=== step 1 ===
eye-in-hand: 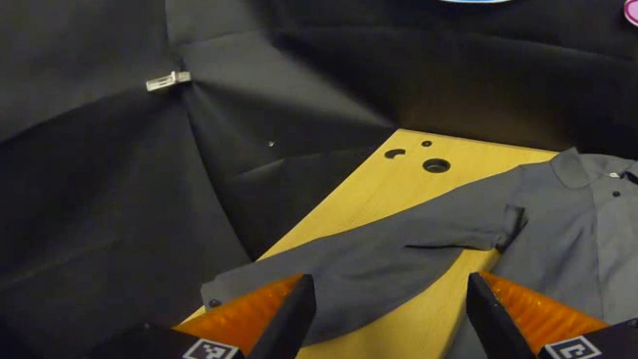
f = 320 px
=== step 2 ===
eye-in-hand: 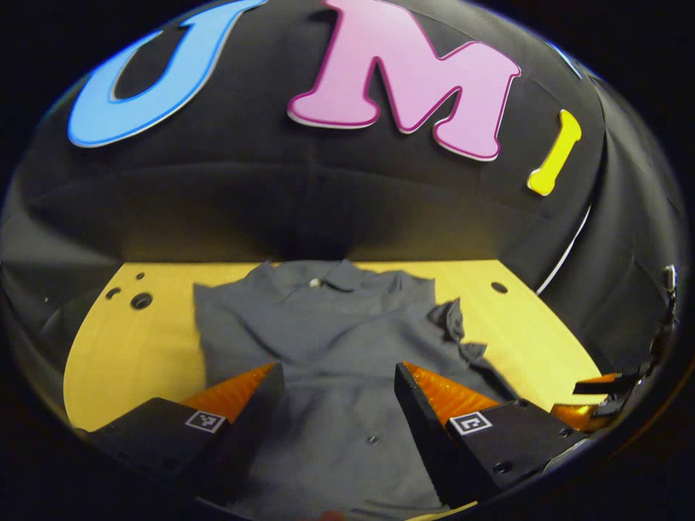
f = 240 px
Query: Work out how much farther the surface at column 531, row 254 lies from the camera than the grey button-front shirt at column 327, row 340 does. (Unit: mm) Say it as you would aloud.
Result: Three hundred twenty-two millimetres
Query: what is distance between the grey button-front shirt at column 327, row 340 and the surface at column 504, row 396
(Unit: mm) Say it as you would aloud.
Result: Three hundred ten millimetres
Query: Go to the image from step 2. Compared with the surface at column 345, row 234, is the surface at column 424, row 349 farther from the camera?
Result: No
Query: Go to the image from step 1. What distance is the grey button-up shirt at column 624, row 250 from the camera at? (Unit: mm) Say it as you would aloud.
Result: Two hundred sixty-one millimetres
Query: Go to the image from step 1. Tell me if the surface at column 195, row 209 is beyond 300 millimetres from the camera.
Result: Yes
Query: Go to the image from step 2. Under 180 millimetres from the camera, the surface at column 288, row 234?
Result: No
